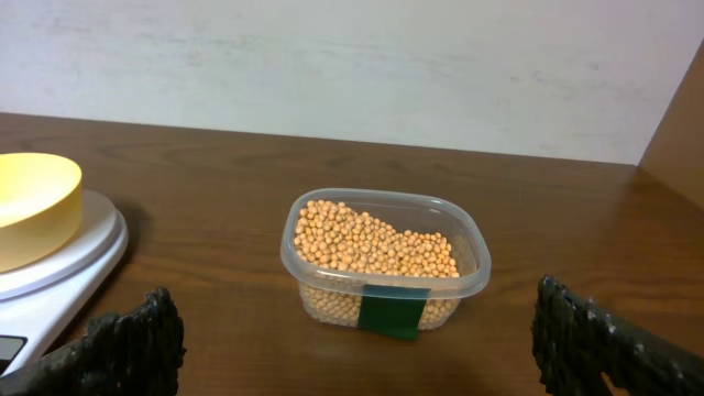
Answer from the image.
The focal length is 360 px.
Is the pixel column number of the white scale near [47, 287] higher than that of the image's centre column? no
If the photo were rotated a quarter turn counterclockwise, would the white scale near [47, 287] end up nearer the top or bottom? bottom
